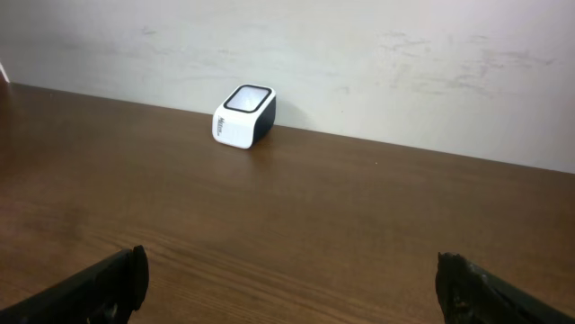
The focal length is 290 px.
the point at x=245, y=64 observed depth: 62.2 cm
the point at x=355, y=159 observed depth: 54.3 cm
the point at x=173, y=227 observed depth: 36.2 cm
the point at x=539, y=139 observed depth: 52.5 cm
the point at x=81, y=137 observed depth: 56.8 cm
